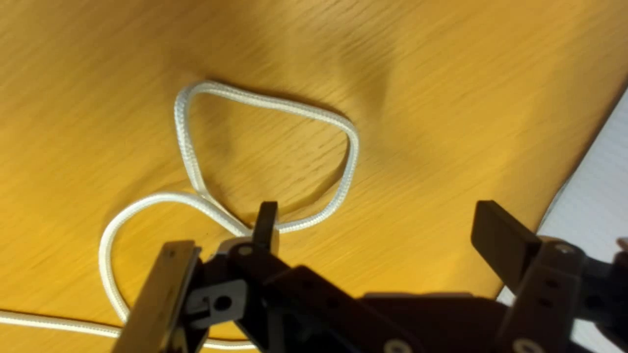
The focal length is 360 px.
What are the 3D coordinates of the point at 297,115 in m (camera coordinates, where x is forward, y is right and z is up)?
(0.195, -0.009, 0.034)

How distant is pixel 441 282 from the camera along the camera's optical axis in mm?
300

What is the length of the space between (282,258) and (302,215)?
0.038 metres

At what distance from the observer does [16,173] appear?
0.183 meters

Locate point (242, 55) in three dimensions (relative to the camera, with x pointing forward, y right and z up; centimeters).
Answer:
(17.4, -3.5, 5.9)

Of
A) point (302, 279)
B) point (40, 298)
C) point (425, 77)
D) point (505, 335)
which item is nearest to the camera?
point (505, 335)

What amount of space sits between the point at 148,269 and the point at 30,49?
0.140 m

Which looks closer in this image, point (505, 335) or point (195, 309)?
point (505, 335)

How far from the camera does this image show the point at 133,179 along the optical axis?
197mm

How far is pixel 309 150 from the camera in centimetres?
20.9

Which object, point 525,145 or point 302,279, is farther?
point 525,145

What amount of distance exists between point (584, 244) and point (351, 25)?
0.213m

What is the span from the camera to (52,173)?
0.612 feet

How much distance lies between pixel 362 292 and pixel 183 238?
0.146m

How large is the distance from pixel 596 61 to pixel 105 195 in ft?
0.964

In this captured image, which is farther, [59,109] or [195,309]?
[59,109]

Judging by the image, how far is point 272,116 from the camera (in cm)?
19.3

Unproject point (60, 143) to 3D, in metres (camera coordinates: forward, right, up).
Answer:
(0.179, -0.126, 0.017)

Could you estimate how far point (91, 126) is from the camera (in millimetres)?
178

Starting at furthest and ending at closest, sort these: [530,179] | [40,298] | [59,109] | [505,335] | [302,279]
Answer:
[530,179]
[40,298]
[59,109]
[302,279]
[505,335]

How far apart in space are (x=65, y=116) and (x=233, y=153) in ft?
0.266

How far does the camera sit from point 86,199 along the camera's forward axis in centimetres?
19.8

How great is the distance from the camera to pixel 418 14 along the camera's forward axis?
0.180 m
